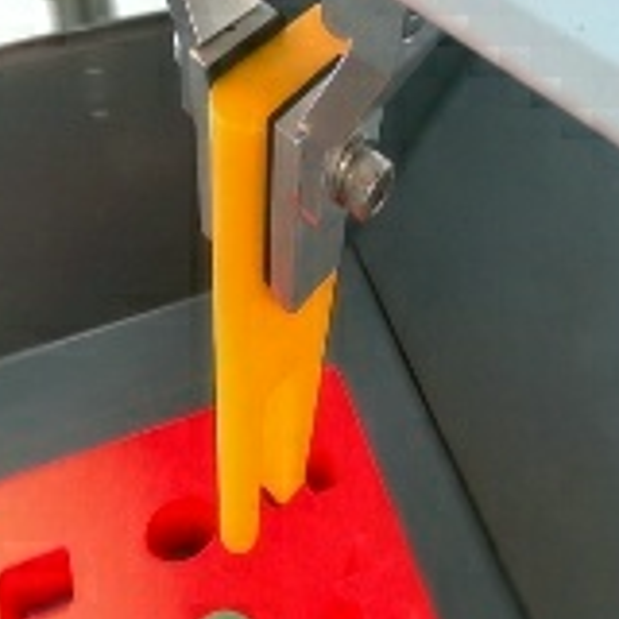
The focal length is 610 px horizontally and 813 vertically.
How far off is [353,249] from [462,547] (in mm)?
189

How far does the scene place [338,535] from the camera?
31.2 centimetres

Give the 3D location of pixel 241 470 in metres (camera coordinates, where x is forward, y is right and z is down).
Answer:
(0.191, -0.022, 0.039)

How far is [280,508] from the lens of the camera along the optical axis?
315 millimetres

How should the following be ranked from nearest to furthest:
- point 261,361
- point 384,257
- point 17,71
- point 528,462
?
point 261,361 → point 17,71 → point 528,462 → point 384,257

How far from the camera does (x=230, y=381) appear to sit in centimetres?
16.6

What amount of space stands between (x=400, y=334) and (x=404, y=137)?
0.109 m

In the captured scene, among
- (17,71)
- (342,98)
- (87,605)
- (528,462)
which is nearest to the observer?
(342,98)

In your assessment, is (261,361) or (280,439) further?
(280,439)

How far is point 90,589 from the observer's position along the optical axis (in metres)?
0.279

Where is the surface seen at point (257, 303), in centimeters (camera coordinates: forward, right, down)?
(15.0, -1.3, -0.1)

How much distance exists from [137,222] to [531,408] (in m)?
0.261

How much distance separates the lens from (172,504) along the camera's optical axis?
310mm

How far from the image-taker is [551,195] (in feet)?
1.269

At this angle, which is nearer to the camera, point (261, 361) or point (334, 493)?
point (261, 361)

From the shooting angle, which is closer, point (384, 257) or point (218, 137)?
point (218, 137)

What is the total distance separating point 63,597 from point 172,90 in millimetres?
229

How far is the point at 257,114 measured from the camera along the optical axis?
0.119 meters

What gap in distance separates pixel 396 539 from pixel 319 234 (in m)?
0.209

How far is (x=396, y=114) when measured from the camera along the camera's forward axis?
17.49 inches

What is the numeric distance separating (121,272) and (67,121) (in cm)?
8.8

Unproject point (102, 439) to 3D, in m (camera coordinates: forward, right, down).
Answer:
(0.373, -0.132, 0.062)

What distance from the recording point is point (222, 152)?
0.123 metres
